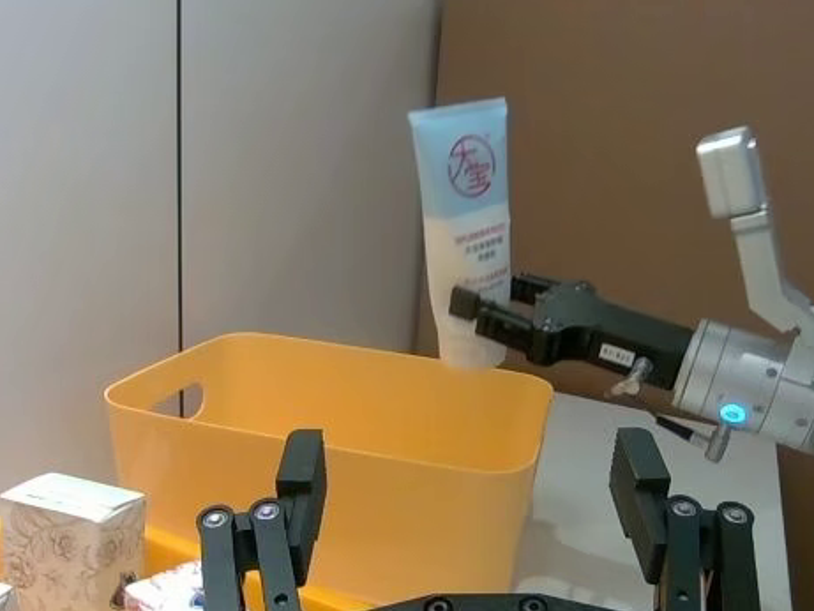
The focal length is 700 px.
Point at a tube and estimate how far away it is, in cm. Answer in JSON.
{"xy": [458, 140], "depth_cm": 42.6}
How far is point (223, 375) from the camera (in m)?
0.61
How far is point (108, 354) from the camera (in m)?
0.52
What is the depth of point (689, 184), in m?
0.79
